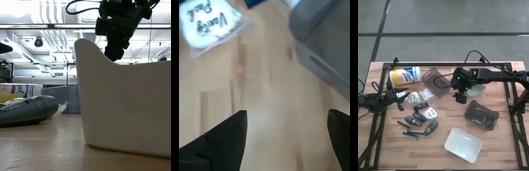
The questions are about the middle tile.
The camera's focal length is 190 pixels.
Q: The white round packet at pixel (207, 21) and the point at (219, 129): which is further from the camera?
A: The white round packet at pixel (207, 21).
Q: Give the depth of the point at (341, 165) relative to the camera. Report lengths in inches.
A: About 3.6in.
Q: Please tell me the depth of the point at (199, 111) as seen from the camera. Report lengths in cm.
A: About 26.4cm.
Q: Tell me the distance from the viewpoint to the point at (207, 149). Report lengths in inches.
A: About 2.5in.
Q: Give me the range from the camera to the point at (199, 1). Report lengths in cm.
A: About 26.4cm.
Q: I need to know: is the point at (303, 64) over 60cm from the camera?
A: No.
